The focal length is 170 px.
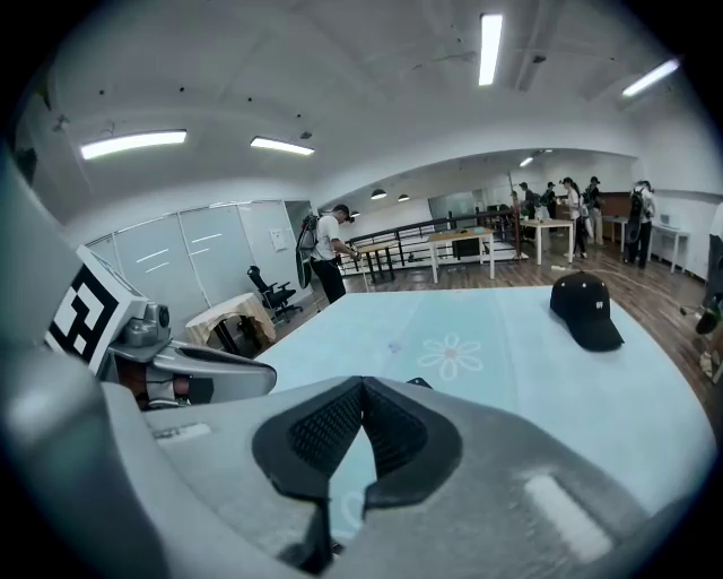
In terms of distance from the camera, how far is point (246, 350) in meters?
2.110

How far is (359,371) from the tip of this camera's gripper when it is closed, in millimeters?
317

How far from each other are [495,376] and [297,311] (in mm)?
3232

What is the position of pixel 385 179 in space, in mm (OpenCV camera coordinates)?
(501, -2448, 3302)

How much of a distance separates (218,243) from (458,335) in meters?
3.418

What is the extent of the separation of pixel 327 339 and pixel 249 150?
13.307ft

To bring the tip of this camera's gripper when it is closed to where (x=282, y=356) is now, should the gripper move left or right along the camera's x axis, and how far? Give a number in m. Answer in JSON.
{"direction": "left", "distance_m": 0.259}

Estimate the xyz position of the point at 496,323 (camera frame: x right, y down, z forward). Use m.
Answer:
(0.375, 0.092, 0.401)

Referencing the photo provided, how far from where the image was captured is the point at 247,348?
213.5cm

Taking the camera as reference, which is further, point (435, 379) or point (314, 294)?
point (314, 294)

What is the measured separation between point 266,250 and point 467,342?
3.586m

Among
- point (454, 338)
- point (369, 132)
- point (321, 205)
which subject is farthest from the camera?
point (321, 205)

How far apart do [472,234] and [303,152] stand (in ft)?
10.096

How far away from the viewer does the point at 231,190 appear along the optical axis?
2395 millimetres

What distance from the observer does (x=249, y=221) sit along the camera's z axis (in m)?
2.753

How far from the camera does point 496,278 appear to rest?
2210 millimetres

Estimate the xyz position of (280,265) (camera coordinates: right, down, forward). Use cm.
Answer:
(-171.8, -54.7, 333.3)

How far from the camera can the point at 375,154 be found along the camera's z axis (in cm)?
309.5

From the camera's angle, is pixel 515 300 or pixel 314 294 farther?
pixel 314 294

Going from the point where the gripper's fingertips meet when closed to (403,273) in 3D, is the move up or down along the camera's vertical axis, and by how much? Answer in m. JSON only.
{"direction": "up", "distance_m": 0.452}

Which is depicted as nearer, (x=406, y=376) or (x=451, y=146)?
(x=406, y=376)

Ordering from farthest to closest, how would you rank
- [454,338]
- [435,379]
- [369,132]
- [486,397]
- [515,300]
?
[369,132] > [515,300] > [454,338] > [435,379] > [486,397]

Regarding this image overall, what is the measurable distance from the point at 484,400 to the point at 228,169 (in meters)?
4.217

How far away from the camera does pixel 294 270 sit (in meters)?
3.604

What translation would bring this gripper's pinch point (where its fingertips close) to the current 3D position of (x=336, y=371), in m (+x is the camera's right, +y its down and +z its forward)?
(-0.061, 0.151, 0.300)

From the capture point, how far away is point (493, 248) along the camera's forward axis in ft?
6.673

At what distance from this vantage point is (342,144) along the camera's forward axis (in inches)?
127.07
